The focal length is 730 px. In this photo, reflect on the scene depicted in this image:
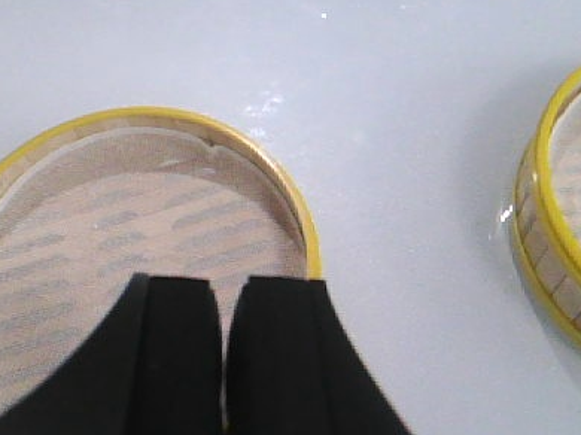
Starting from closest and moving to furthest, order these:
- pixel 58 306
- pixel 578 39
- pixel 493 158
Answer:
pixel 58 306
pixel 493 158
pixel 578 39

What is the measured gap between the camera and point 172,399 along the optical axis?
0.279 ft

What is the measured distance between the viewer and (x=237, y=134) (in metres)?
0.436

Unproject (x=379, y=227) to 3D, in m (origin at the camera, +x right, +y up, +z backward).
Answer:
(0.057, -0.006, -0.479)

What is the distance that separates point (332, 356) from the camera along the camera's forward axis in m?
0.096

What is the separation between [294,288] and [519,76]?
45.6 cm

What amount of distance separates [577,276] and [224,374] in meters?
0.333

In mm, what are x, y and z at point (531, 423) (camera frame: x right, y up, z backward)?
(130, -111, -423)

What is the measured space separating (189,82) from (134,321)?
455 millimetres

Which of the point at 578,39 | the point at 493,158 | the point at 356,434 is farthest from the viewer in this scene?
the point at 578,39

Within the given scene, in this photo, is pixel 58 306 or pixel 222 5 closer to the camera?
pixel 58 306

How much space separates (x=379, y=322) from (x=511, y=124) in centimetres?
16.9

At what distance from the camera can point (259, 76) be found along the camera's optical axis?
1.759 ft

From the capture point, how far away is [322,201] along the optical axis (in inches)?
19.23

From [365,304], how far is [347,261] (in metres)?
0.030

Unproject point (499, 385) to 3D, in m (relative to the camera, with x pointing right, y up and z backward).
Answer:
(0.116, -0.093, -0.432)

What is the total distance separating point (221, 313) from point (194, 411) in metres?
0.345

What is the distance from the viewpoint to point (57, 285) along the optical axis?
0.436 metres

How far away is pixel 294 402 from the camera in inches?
3.36

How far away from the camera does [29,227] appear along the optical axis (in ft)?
1.488

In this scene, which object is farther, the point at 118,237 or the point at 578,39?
the point at 578,39

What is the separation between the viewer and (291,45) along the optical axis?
0.548 m
